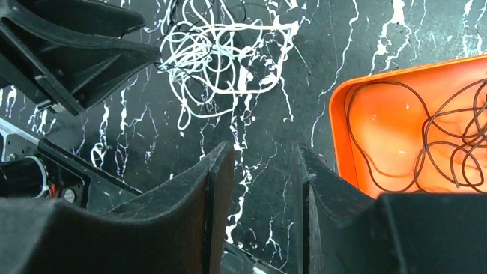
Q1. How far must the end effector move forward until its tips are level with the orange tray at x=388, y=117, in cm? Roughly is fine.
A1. 9 centimeters

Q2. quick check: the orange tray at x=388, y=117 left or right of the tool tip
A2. right

